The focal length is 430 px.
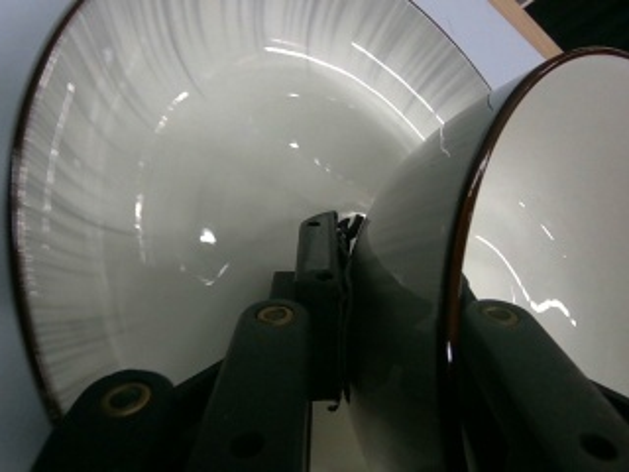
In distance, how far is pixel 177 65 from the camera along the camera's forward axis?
10.7 cm

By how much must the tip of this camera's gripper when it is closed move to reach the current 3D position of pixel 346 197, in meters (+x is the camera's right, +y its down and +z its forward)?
(-0.001, -0.020, 0.028)

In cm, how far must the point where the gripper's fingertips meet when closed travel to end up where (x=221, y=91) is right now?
6.2

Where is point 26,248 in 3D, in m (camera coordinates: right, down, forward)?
(-0.045, 0.002, 0.067)

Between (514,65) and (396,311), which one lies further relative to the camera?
(514,65)

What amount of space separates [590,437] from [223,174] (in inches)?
3.81

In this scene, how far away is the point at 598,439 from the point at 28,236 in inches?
3.29

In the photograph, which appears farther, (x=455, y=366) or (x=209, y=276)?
(x=209, y=276)

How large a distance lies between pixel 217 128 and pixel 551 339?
0.307 ft

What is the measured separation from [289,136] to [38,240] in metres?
0.080

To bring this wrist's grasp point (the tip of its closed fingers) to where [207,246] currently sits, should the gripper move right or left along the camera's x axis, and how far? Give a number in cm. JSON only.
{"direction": "left", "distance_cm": 3.9}

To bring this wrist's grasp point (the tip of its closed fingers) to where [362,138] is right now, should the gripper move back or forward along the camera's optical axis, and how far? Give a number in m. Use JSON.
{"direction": "forward", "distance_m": 0.038}

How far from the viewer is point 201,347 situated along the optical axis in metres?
0.100

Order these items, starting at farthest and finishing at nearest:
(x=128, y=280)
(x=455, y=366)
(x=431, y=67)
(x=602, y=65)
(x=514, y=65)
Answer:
(x=514, y=65) > (x=431, y=67) > (x=602, y=65) > (x=128, y=280) > (x=455, y=366)

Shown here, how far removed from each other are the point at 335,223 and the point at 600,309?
12.7cm

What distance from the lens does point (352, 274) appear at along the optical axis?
3.79 inches

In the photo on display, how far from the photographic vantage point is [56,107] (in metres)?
0.074

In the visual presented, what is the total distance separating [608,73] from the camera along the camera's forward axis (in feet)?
0.388

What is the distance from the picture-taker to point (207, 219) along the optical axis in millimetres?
109

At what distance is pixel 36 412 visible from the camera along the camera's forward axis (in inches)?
3.25

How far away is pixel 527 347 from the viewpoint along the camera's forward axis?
0.064 meters

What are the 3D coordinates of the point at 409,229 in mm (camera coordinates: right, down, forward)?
(19, -1, 84)

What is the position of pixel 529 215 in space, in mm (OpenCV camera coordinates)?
(89, -9, 174)

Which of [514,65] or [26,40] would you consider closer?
[26,40]

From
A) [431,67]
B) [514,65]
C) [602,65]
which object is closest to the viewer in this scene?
[602,65]

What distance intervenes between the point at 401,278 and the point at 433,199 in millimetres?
16

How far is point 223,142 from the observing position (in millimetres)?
118
